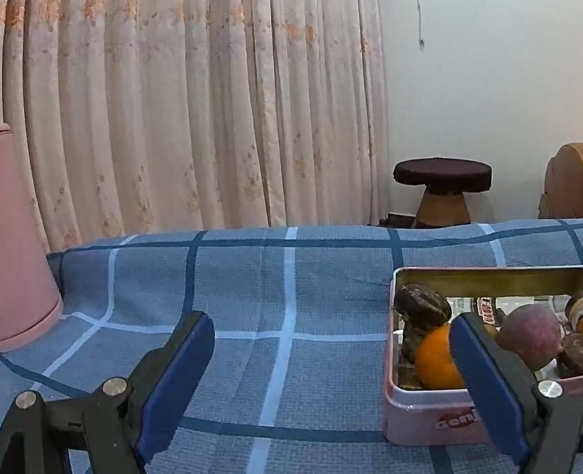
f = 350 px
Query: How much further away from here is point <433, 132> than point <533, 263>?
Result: 2.02m.
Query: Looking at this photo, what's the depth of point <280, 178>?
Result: Maybe 1.56m.
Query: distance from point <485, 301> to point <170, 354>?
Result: Roughly 0.29m.
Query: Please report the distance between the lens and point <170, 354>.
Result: I'd estimate 0.09m.
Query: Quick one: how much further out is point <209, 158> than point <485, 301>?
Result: Roughly 1.00m farther from the camera.
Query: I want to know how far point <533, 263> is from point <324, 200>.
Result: Looks like 1.69m.
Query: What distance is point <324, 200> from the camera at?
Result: 1.96m or so.
